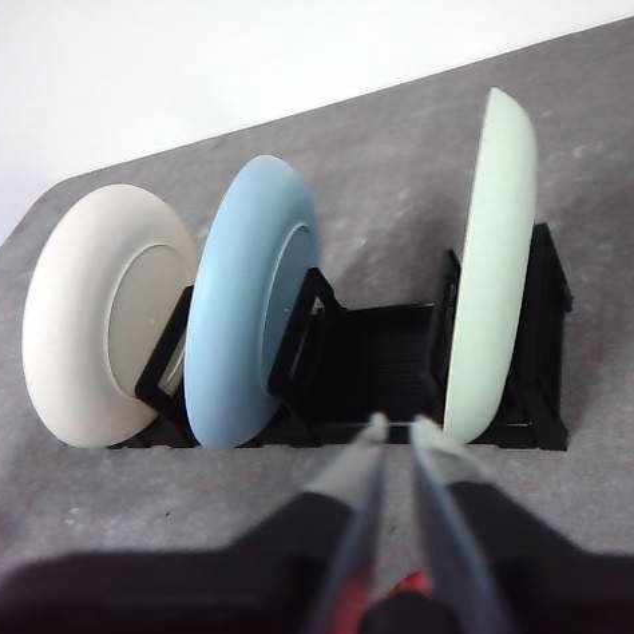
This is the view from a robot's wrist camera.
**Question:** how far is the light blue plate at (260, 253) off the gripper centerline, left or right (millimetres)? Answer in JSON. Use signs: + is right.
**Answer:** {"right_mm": -79}

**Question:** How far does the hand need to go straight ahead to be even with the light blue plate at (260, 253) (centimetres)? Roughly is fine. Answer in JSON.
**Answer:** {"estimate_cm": 22}

